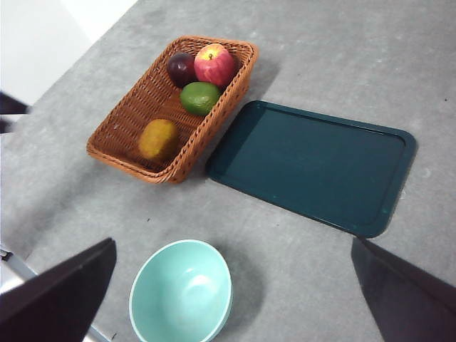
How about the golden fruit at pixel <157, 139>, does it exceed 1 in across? Yes
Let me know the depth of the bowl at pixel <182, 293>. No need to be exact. Approximately 16 in
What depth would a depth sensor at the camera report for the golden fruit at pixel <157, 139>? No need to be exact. Approximately 20 in
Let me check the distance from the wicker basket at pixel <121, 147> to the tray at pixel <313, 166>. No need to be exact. Approximately 13 in
